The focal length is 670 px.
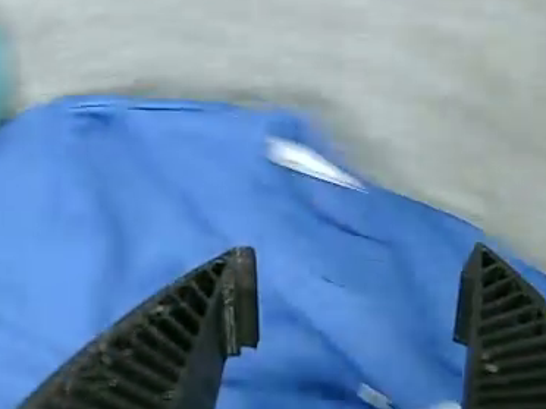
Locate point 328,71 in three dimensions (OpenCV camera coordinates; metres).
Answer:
(0.020, -0.048, 0.236)

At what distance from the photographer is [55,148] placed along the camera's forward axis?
0.230 meters

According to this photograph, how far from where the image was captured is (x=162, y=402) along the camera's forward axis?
0.093 m

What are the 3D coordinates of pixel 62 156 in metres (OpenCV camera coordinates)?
(-0.072, -0.017, 0.231)

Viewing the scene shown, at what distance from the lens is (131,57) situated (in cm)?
22.8

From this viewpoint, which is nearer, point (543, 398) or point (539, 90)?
point (543, 398)

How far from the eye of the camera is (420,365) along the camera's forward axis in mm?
248

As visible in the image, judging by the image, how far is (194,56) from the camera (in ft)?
0.754

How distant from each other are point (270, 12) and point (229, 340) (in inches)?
5.55

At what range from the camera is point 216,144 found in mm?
235

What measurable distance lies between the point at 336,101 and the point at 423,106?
0.032 m

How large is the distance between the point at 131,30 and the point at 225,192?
65 mm

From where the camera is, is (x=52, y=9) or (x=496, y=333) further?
(x=52, y=9)

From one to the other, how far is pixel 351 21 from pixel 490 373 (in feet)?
0.541

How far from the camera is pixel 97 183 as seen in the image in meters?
0.234

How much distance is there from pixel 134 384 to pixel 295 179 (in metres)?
0.151

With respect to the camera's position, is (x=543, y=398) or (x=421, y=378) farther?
(x=421, y=378)

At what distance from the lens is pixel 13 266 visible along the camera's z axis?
0.777ft

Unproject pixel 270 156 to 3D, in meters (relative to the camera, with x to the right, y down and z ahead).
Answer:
(-0.001, -0.017, 0.237)

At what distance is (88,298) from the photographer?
242mm

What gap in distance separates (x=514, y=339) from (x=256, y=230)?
147 mm
